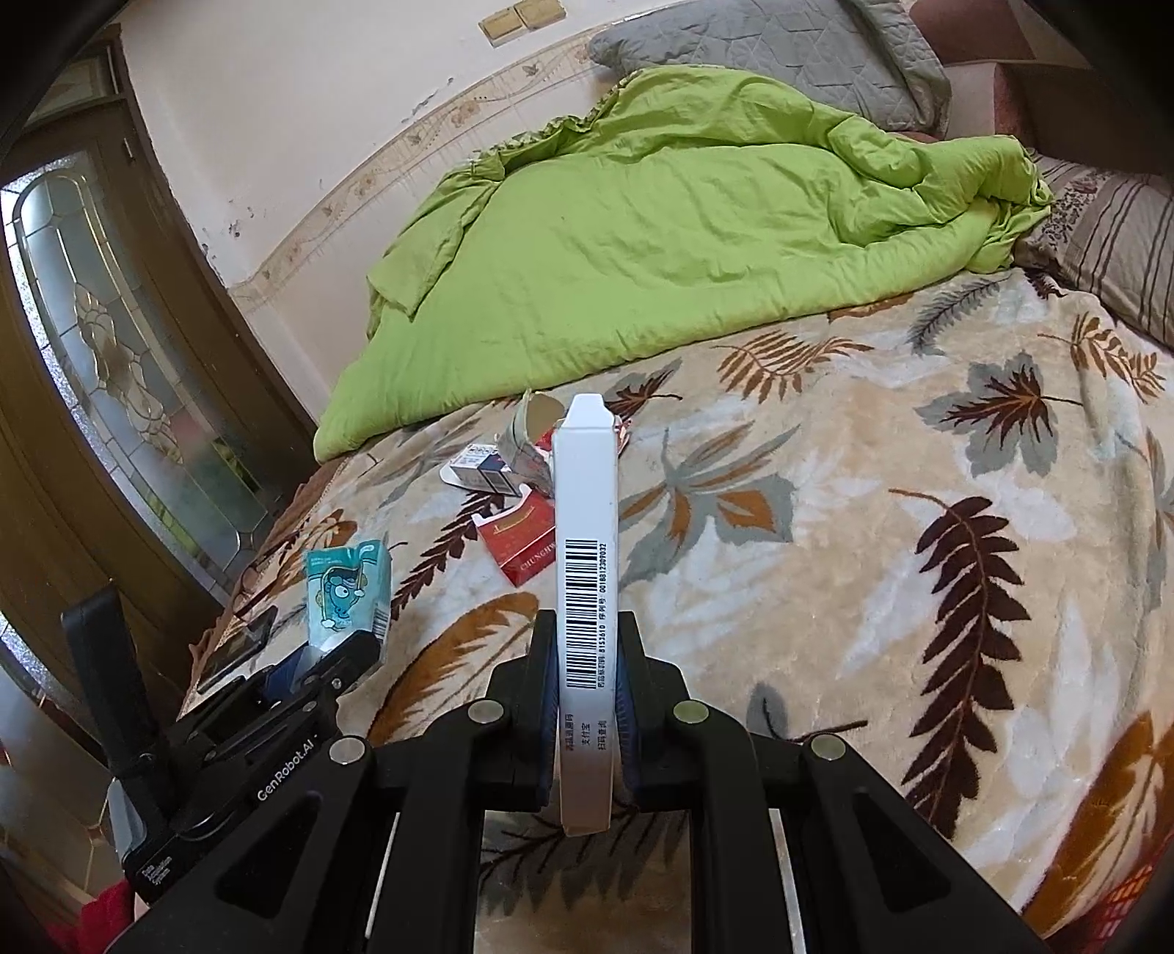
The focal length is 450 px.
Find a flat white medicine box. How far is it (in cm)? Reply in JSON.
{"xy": [584, 558], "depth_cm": 8.8}
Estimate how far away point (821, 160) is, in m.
0.42
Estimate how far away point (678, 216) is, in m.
0.51
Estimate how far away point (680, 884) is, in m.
0.12
